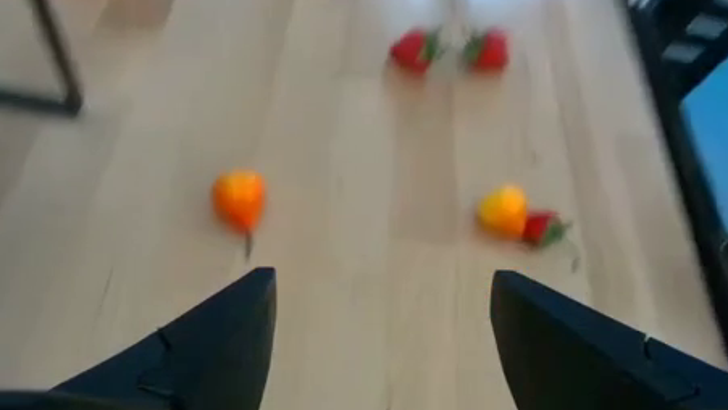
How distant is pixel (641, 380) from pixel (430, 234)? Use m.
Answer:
My estimate is 0.288 m.
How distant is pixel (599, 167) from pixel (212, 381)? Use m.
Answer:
My estimate is 0.415 m.
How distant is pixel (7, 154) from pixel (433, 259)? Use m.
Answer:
My estimate is 0.278 m.
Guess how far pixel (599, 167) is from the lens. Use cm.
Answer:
The depth is 42.3 cm.
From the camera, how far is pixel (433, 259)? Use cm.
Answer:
34.4 cm.
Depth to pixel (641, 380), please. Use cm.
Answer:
It's roughly 6.4 cm from the lens.
